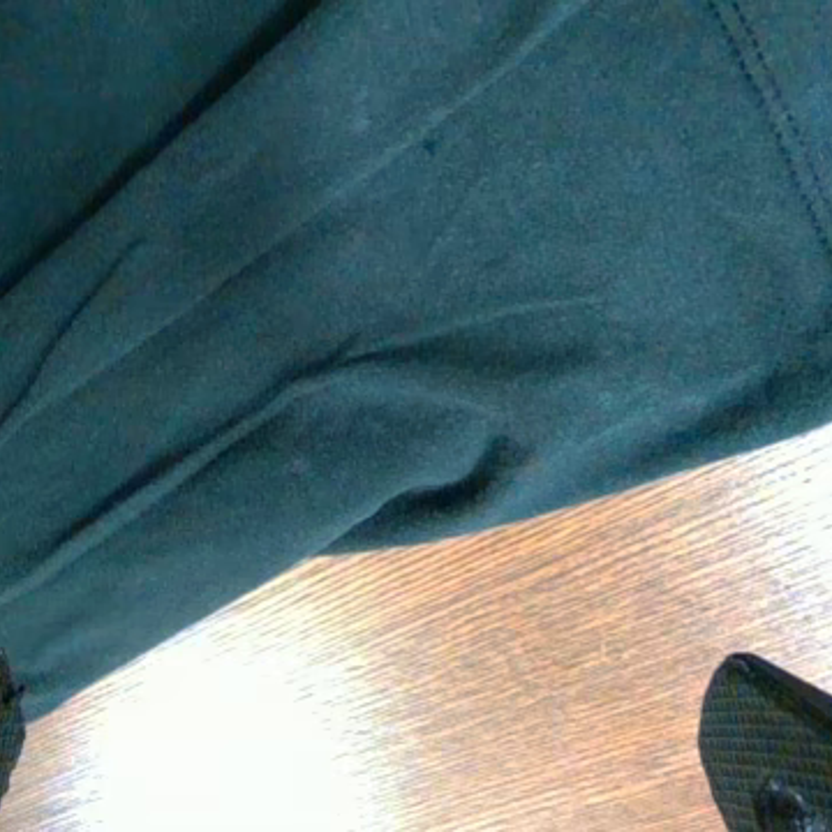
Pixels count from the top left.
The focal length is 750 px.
Prompt: how far till the fingertips are even with the fabric located at (x=165, y=296)
(Unit: m) No need to be exact.
Response: The fabric located at (x=165, y=296) is 0.13m ahead.

Prompt: Determine the left-right offset of the fabric located at (x=165, y=296) from the fingertips. (Unit: m) No need to be exact.
Response: Estimate: 0.05m to the left.

